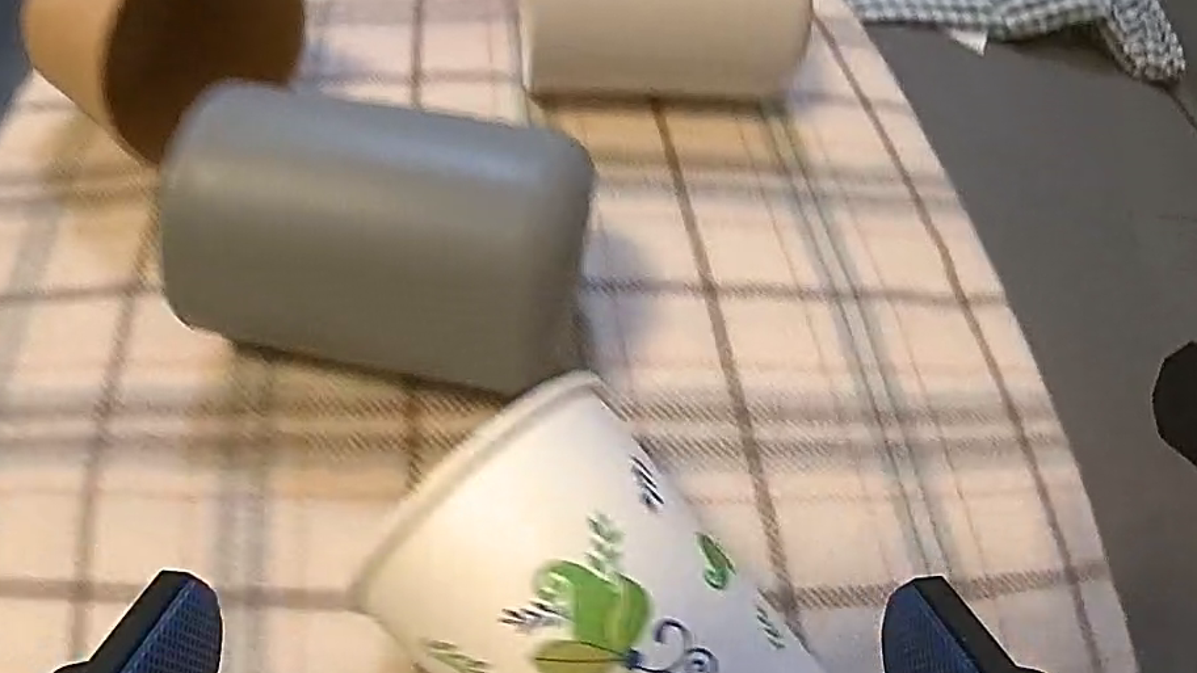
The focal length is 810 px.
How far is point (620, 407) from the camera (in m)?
0.22
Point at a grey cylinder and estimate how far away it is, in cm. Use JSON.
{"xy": [393, 239], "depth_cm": 17.8}
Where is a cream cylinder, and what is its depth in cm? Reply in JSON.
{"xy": [647, 8], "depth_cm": 25.3}
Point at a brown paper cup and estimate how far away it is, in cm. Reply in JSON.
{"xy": [137, 20], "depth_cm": 28.1}
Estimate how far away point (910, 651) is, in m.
0.10
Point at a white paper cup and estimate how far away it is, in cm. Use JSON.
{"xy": [546, 576], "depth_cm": 13.2}
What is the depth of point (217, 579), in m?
0.19
